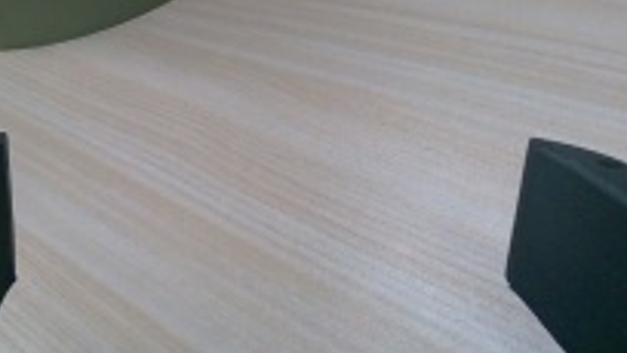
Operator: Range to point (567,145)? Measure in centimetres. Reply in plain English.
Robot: It's roughly 9.8 centimeters from the lens.
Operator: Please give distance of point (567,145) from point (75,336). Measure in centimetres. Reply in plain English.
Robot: The distance is about 10.8 centimeters.
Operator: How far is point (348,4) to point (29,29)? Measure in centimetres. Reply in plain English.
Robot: My estimate is 10.9 centimeters.
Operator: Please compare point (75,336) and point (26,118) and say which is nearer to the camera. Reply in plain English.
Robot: Point (75,336) is closest.
